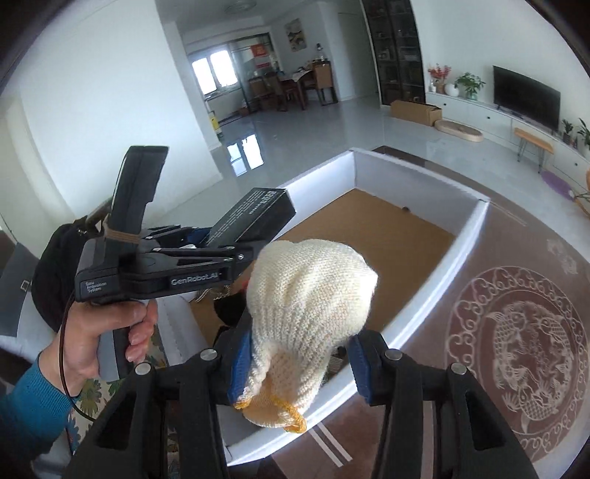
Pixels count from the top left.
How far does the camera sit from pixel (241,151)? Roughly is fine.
2582 millimetres
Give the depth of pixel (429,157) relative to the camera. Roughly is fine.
1621 millimetres
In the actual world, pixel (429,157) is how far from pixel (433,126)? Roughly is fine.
913 millimetres
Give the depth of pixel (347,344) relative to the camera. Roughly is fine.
99 millimetres
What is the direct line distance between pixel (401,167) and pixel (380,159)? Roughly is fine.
51 millimetres
